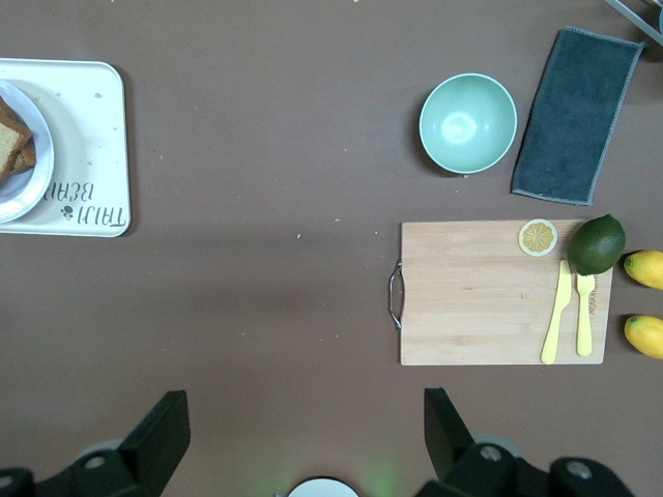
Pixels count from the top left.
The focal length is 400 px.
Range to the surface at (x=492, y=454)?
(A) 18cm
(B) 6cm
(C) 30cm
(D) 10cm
D
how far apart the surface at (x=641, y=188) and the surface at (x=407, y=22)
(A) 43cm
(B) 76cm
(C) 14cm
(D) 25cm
A
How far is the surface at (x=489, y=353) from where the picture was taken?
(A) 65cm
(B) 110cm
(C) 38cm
A
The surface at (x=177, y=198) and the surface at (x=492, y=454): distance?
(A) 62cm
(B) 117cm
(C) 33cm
A
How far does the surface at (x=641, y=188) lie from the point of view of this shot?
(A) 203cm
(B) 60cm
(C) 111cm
B
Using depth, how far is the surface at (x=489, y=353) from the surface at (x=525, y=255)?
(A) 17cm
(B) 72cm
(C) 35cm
A
